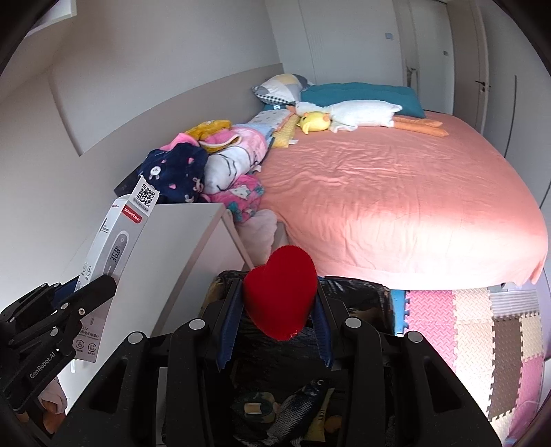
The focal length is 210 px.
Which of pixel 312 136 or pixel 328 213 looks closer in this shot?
pixel 328 213

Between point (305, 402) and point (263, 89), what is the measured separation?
6.144 feet

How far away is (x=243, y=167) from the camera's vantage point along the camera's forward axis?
0.83m

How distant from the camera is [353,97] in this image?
1277 millimetres

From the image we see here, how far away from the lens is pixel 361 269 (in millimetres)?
821

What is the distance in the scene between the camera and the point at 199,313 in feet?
1.12

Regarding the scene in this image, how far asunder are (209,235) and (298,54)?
2692 mm

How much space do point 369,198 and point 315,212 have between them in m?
0.22

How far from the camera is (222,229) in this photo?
1.327ft

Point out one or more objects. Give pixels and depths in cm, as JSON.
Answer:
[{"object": "toy fish", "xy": [300, 402], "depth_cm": 30.8}, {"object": "red heart", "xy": [281, 292], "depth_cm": 9.4}]

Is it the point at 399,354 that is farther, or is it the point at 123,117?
the point at 123,117

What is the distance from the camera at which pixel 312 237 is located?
78.5 centimetres

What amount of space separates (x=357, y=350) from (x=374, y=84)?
2.94 meters

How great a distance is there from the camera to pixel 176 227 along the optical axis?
0.38 m

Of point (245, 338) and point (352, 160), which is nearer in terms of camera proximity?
point (245, 338)

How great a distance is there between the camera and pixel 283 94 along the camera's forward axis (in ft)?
4.71

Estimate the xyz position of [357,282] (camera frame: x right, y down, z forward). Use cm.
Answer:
(12.6, 7.9, 30.4)

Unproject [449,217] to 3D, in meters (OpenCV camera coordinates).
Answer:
(0.641, -0.050, 0.586)
